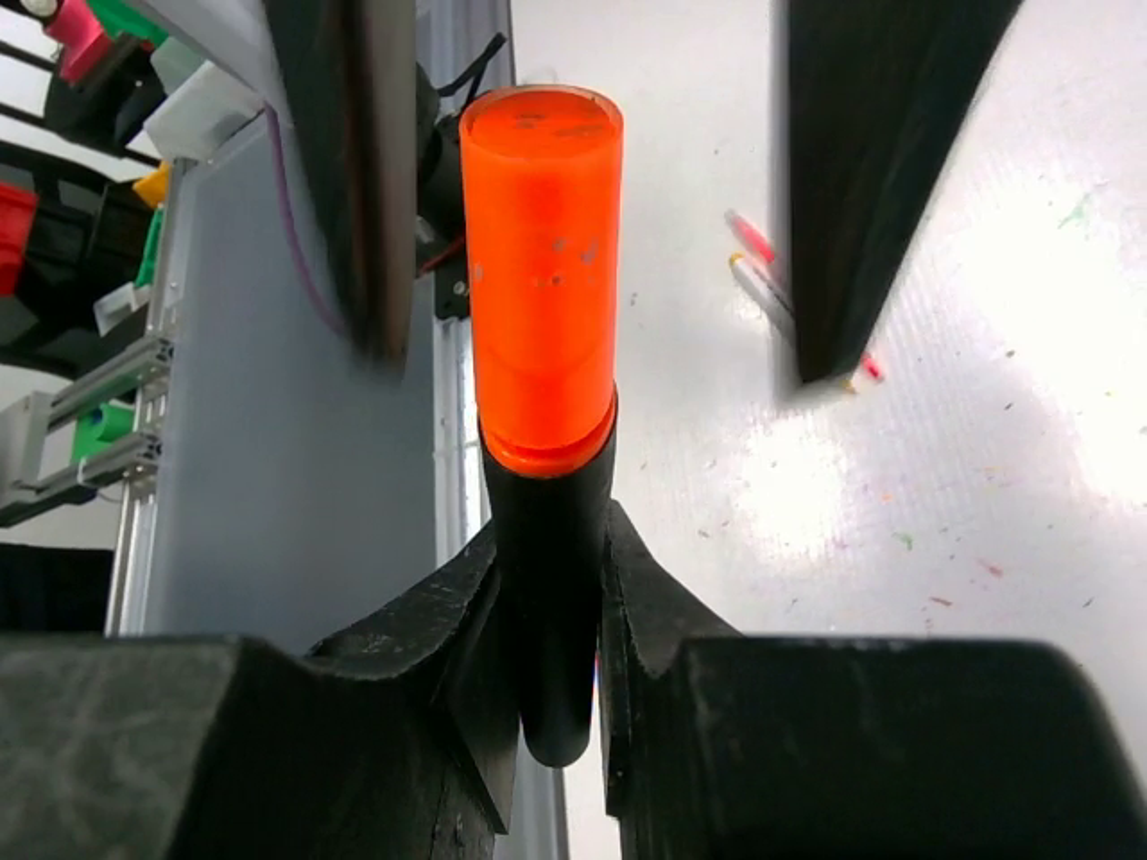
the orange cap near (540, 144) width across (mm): 14
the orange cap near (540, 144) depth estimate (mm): 60
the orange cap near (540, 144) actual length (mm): 41
